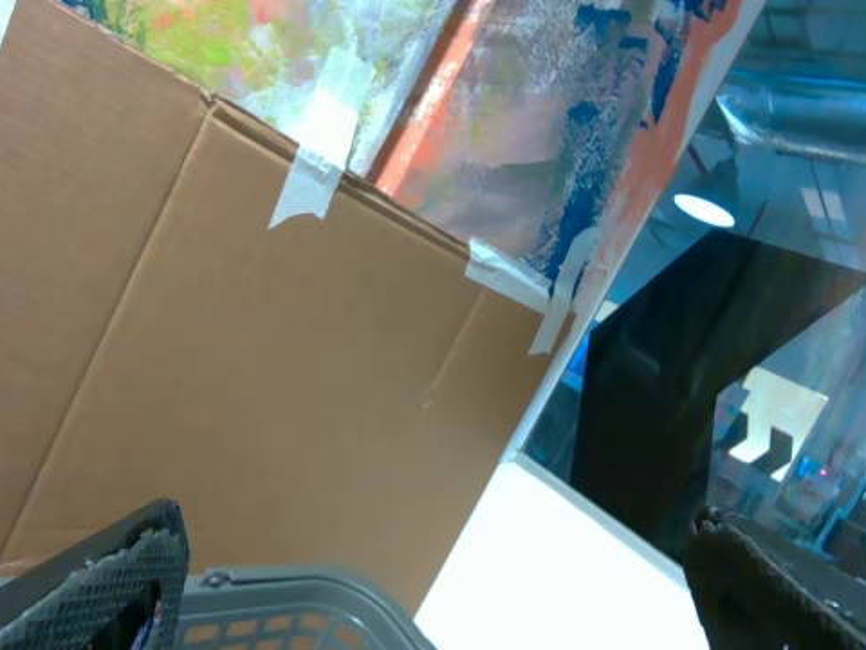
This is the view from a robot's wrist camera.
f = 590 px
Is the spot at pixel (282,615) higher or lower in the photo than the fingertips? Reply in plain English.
In the photo, the spot at pixel (282,615) appears lower than the fingertips.
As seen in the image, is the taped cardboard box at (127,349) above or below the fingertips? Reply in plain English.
The taped cardboard box at (127,349) appears above the fingertips in the image.
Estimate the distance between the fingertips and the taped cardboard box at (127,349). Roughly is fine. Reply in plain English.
The gap between the jaw tips and the taped cardboard box at (127,349) is about 44 centimeters.
